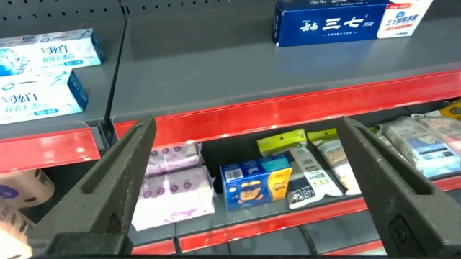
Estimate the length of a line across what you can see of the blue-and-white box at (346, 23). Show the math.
Physical size ≈ 23.4 cm
Endpoints: (274, 23), (418, 23)
Size in the image = 418 - 274 = 144 px
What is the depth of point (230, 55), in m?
0.36
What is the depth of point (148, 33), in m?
0.44
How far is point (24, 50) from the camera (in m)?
0.32
